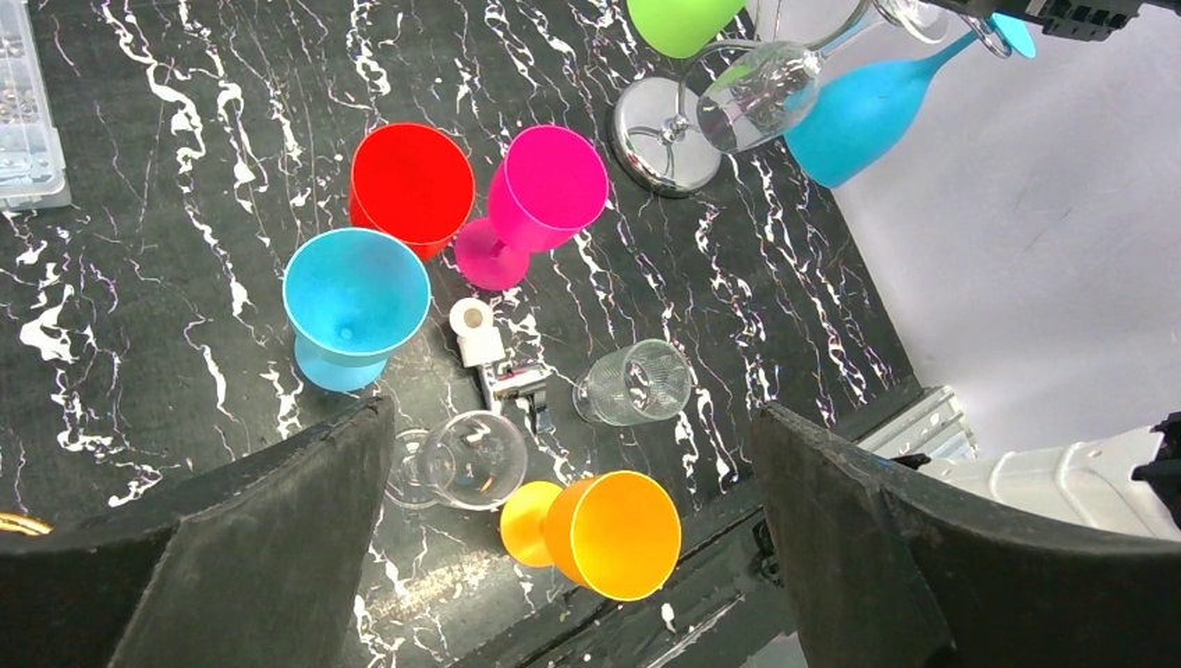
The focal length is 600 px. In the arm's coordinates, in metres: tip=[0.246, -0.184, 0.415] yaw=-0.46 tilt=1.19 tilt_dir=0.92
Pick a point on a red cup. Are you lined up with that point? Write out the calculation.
Red cup: at (411, 191)
Spot straight below the gripper: (370, 479)
Offset right in the picture ≈ -0.004 m
Offset up in the picture ≈ 0.204 m
Picture right, in the arm's axes = (cos(yaw), sin(yaw)) = (cos(-0.46), sin(-0.46)) = (0.896, -0.444)
Picture up, in the arm's axes = (-sin(yaw), cos(yaw)) = (0.444, 0.896)
Move = offset right × picture right + offset up × picture up = -0.004 × (0.896, -0.444) + 0.204 × (0.444, 0.896) = (0.087, 0.185) m
Target = tip + move = (0.246, -0.184) + (0.087, 0.185) = (0.333, 0.001) m
Length of the move = √(0.087² + 0.185²) = 0.204 m
Lined up (within 0.02 m)? 0.204 ≥ 0.02, so no
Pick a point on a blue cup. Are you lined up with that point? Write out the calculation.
Blue cup: at (354, 281)
Spot straight below the gripper: (370, 479)
Offset right in the picture ≈ -0.036 m
Offset up in the picture ≈ 0.128 m
Picture right, in the arm's axes = (cos(yaw), sin(yaw)) = (cos(-0.46), sin(-0.46)) = (0.896, -0.444)
Picture up, in the arm's axes = (-sin(yaw), cos(yaw)) = (0.444, 0.896)
Move = offset right × picture right + offset up × picture up = -0.036 × (0.896, -0.444) + 0.128 × (0.444, 0.896) = (0.025, 0.131) m
Target = tip + move = (0.246, -0.184) + (0.025, 0.131) = (0.271, -0.053) m
Length of the move = √(0.025² + 0.131²) = 0.133 m
Lined up (within 0.02 m)? 0.133 ≥ 0.02, so no
